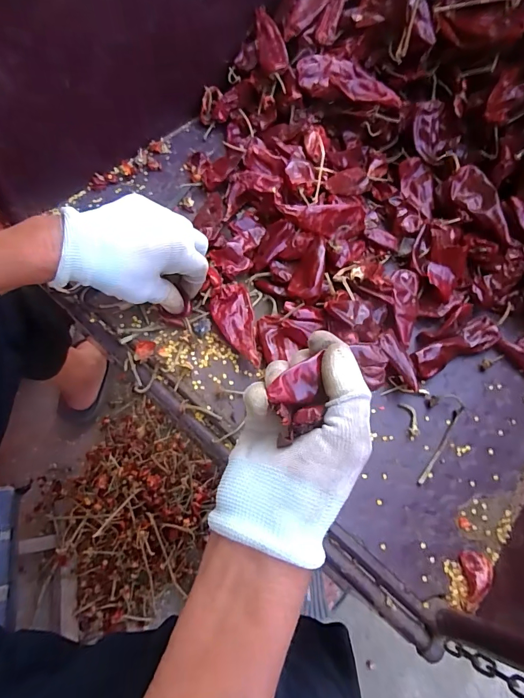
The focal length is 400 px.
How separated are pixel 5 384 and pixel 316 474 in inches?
14.24

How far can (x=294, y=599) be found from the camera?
0.216 meters

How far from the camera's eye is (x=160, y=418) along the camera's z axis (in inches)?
30.61

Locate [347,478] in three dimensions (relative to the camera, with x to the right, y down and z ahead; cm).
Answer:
(4.4, 6.7, 22.0)

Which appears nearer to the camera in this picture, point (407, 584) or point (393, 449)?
point (407, 584)

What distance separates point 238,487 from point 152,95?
0.457 meters

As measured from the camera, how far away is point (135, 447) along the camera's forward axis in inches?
29.05

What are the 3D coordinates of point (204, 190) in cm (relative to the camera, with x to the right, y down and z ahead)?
(-6.9, -18.9, 46.5)

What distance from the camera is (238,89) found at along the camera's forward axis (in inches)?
19.11

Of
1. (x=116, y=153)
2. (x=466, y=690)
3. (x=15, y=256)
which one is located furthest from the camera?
(x=466, y=690)

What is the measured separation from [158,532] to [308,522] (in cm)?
55.9

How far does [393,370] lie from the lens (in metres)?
0.385

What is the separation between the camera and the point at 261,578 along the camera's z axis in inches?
8.50

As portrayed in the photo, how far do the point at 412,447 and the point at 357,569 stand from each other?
0.367 ft

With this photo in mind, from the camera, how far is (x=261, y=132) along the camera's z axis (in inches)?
18.84

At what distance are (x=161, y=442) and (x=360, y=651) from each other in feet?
1.516

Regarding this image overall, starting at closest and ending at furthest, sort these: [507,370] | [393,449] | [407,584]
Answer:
1. [407,584]
2. [393,449]
3. [507,370]

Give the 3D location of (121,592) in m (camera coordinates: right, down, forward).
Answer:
(-0.228, 0.389, 0.667)

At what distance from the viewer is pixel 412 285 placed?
42.9 cm

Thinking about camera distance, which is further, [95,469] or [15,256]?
[95,469]

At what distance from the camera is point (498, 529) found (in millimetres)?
358

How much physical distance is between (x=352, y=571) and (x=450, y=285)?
0.288 meters

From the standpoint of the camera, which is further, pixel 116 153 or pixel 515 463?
pixel 116 153
